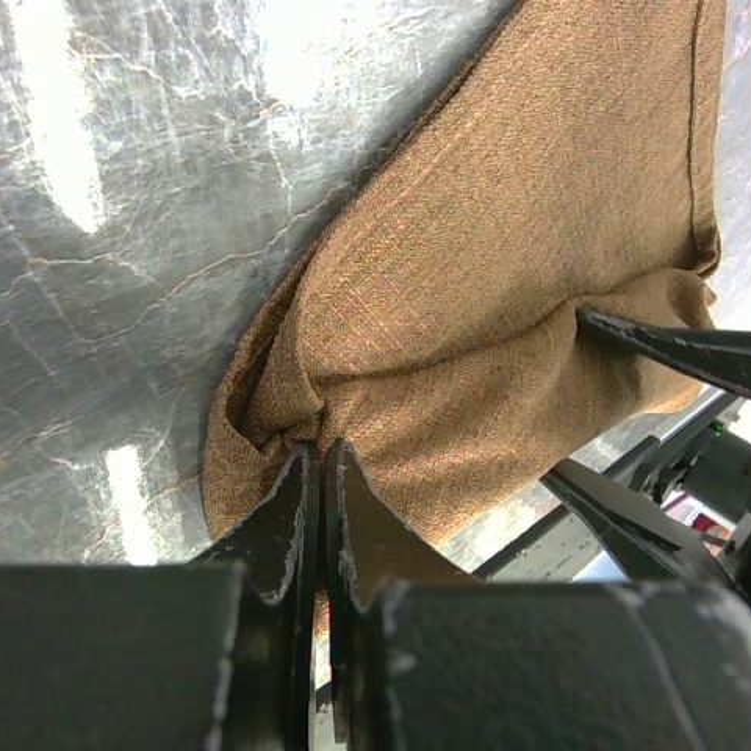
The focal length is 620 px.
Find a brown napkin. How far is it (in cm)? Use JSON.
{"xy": [546, 194], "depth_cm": 17.4}
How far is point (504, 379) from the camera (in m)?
0.18
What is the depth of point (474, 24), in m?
0.13
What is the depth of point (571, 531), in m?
0.40
